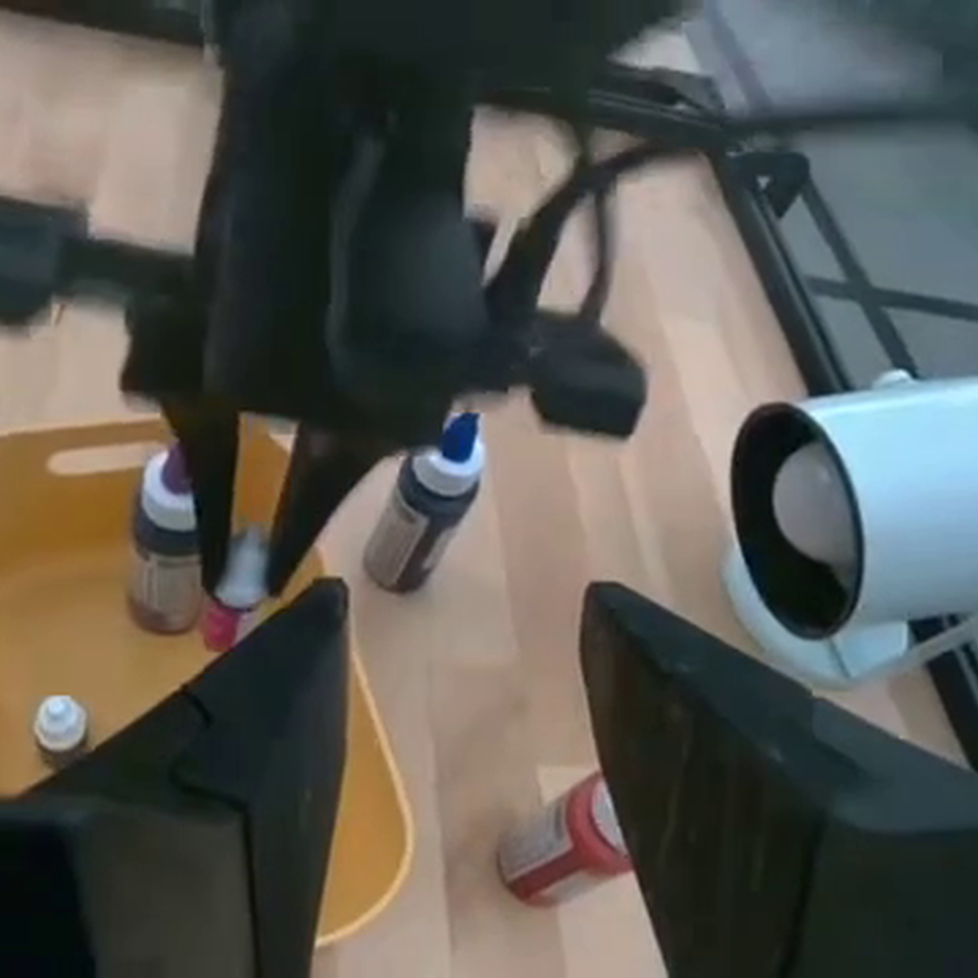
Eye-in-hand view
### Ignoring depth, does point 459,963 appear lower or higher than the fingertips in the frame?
In the frame, point 459,963 appears lower than the fingertips.

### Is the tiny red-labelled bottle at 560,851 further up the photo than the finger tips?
No.

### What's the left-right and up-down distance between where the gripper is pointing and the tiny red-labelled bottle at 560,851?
57 mm right and 181 mm down to line up with the tiny red-labelled bottle at 560,851.

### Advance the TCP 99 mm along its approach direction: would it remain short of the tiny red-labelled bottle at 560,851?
yes

